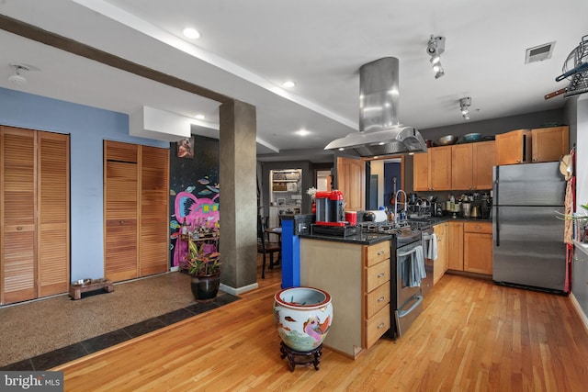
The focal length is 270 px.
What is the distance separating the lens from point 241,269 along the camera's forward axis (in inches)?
135

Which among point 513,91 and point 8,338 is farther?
point 513,91

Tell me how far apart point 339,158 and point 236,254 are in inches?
109

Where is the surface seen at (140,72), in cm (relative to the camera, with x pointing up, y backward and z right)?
(120, -265, -150)

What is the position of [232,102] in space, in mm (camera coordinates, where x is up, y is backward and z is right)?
(1181, -3416, -770)

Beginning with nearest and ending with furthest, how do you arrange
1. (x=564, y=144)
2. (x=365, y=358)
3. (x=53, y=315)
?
(x=365, y=358)
(x=53, y=315)
(x=564, y=144)

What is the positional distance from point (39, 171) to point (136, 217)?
50.0 inches

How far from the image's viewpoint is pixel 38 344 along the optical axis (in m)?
2.28

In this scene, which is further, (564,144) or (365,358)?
(564,144)

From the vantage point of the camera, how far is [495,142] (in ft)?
13.4

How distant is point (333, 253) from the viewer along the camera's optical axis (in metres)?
2.26

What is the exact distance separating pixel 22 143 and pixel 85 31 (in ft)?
7.42

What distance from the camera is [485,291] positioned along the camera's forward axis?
3.56 meters

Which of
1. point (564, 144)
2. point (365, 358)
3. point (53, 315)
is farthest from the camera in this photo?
point (564, 144)

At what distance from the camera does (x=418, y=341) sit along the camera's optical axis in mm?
2320

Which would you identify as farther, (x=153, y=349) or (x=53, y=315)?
(x=53, y=315)

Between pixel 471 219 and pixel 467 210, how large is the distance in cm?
39

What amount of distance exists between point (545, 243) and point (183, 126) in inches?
205

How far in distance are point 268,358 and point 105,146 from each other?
12.0 feet

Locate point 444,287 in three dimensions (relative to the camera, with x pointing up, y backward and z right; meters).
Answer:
(-1.26, -3.71, 2.06)

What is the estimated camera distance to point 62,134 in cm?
355

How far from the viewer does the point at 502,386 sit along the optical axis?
5.82ft

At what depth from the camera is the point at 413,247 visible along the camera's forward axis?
2.62m
